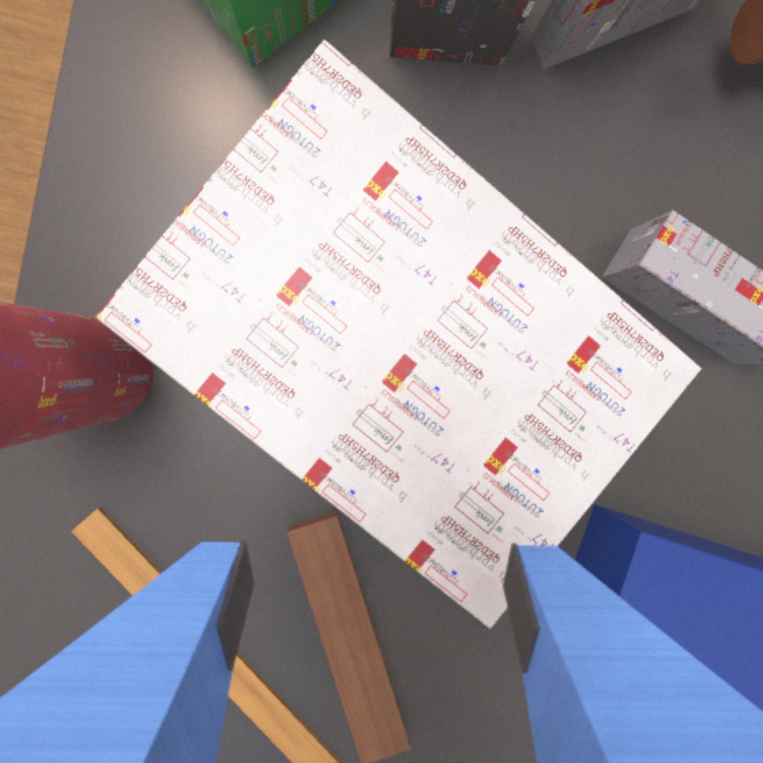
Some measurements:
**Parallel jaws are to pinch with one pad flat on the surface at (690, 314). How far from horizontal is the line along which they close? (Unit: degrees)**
0

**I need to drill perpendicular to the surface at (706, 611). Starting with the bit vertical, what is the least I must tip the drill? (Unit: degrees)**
0

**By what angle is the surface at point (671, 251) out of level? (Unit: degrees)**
0

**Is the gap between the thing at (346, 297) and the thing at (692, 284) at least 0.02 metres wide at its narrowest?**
yes

